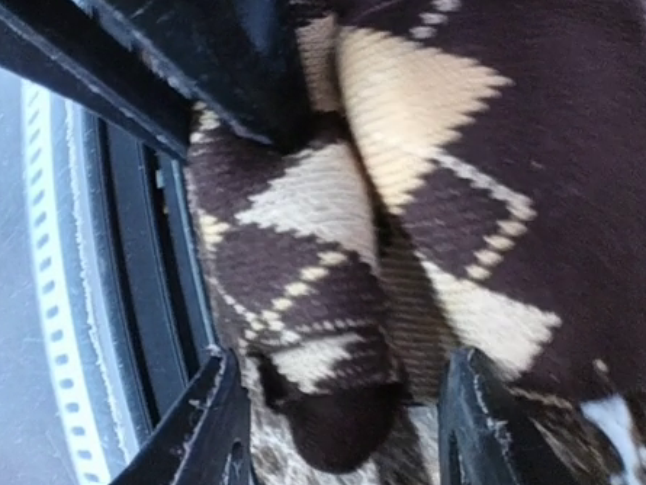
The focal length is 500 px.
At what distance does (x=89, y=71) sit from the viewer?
0.068 meters

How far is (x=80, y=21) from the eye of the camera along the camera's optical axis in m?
0.066

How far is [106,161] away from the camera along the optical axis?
17.6 centimetres

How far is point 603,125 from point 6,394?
0.325m

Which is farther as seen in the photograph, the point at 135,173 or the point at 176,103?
the point at 135,173

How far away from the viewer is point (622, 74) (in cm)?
6.8

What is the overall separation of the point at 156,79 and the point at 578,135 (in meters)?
0.071

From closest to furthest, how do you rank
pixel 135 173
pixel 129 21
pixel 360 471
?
pixel 129 21 → pixel 360 471 → pixel 135 173

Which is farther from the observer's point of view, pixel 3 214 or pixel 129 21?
pixel 3 214

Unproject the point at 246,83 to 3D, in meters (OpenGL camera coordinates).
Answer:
(-0.012, 0.024, -0.073)

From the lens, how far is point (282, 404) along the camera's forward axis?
0.273ft

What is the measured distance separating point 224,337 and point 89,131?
0.108m

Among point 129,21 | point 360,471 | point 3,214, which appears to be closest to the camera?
point 129,21

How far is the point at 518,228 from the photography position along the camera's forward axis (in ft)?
0.246

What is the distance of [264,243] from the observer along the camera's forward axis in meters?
0.080

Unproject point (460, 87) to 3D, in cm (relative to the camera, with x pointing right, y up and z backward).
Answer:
(2.2, 2.4, -7.4)

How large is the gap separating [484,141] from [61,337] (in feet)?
0.639

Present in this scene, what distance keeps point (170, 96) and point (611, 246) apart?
0.260 feet

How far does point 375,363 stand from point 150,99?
2.27 inches

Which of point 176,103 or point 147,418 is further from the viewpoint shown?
point 147,418

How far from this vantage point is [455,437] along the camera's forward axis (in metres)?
0.076

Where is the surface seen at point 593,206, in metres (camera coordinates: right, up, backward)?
(0.043, 0.005, -0.071)

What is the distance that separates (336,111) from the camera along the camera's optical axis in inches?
3.49
